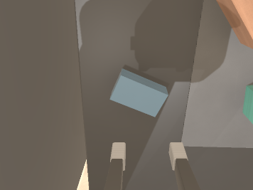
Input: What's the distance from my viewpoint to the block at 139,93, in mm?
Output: Close to 224 mm.
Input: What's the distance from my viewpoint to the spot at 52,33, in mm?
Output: Close to 766 mm.
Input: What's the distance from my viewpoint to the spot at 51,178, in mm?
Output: Close to 879 mm.
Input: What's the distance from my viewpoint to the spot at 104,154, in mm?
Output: Close to 306 mm.
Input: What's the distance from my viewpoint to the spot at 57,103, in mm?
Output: Close to 883 mm.
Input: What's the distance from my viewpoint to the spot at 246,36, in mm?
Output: Close to 177 mm.
